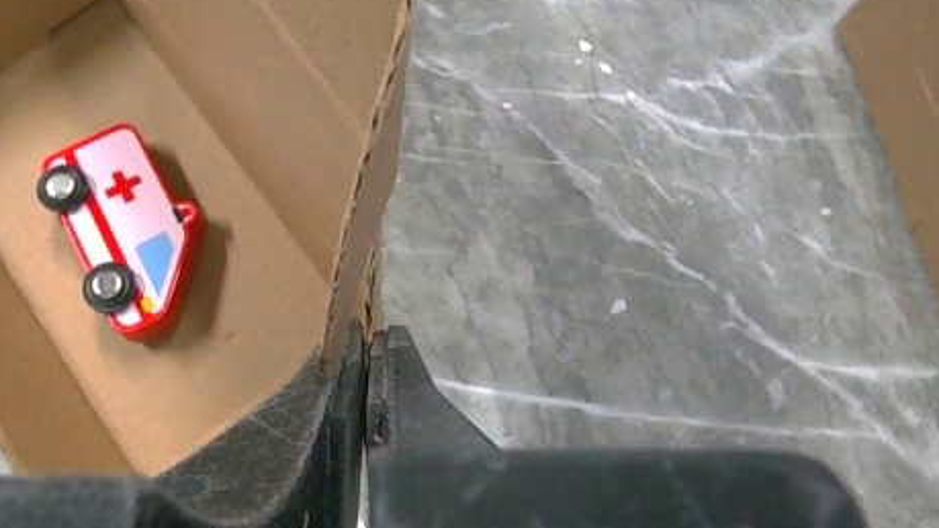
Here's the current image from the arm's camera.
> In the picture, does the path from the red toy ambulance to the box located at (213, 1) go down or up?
up
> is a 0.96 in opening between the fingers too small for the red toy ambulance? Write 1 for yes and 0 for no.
1
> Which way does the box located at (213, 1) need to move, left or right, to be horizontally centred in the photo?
right
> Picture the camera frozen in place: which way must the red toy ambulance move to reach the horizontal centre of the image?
right
